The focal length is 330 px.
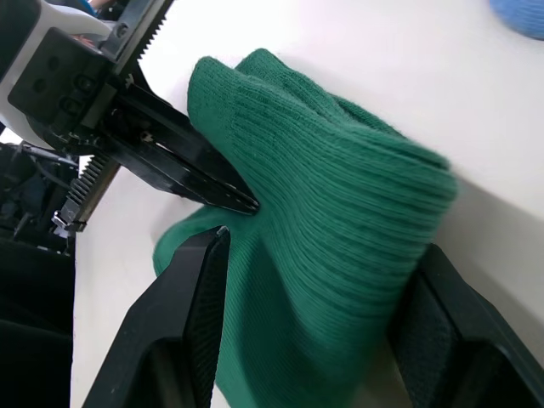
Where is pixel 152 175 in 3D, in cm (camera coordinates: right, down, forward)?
(-4.8, -1.1, 13.6)

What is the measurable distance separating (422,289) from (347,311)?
0.015 m

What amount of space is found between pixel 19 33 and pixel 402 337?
0.173m

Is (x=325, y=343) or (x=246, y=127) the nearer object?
(x=325, y=343)

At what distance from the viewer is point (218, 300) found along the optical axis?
0.261 feet

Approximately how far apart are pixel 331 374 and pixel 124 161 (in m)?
0.115

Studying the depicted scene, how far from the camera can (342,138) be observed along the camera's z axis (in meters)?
0.063

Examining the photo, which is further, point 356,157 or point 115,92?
point 115,92

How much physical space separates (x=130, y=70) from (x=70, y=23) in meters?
0.043

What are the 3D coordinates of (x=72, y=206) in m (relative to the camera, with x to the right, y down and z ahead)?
(-0.098, 0.002, 0.163)

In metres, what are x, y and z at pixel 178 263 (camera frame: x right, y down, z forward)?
(-0.020, 0.013, 0.071)

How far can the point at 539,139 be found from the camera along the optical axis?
84mm

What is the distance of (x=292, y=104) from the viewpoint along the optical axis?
0.259 feet

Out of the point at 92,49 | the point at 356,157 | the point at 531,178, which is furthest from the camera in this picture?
the point at 92,49

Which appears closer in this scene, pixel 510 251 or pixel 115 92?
pixel 510 251

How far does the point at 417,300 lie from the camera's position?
6.5cm

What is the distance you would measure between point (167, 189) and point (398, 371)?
10.3 cm

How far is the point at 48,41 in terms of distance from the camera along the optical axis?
116 mm

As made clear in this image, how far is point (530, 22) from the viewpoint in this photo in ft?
0.306

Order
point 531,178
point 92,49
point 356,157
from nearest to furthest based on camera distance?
point 356,157, point 531,178, point 92,49

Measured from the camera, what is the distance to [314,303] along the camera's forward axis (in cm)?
7.1

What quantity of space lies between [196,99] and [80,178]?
0.095 meters

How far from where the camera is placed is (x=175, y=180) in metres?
0.130
